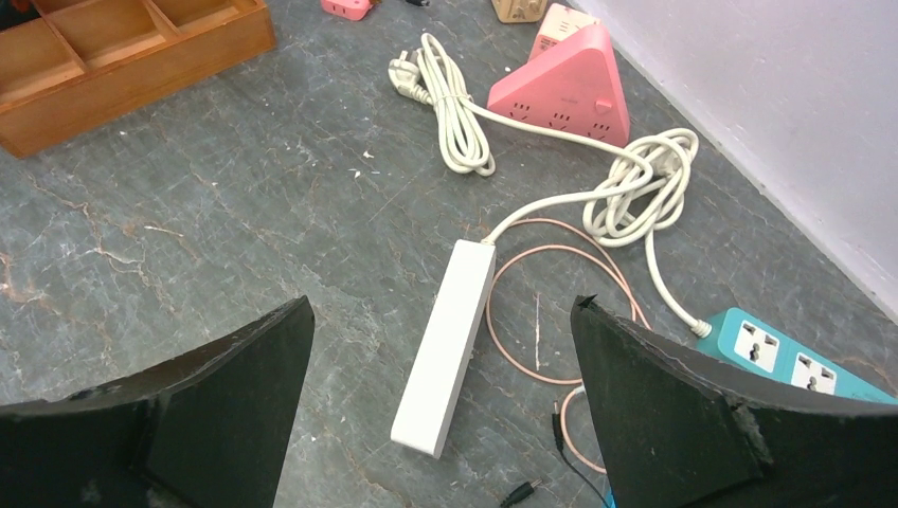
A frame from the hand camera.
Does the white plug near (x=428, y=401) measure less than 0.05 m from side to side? Yes
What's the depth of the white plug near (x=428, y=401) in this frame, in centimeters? 30.2 cm
